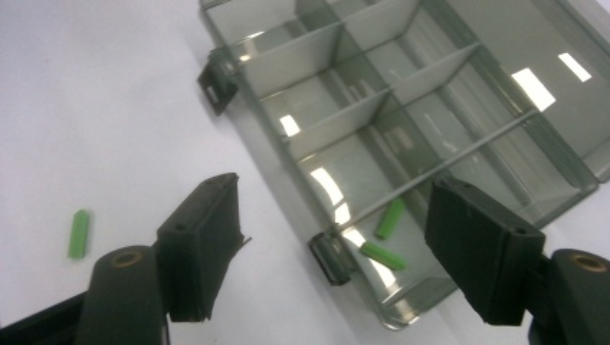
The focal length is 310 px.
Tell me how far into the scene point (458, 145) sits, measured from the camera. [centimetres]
19.9 cm

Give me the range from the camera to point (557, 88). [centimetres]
21.6 cm

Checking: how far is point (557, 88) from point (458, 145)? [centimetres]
9.0 cm

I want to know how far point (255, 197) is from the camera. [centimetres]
18.1 cm

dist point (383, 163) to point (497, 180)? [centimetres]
7.3 cm

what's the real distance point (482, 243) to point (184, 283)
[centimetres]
7.0 cm

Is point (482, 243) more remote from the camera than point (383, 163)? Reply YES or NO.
NO

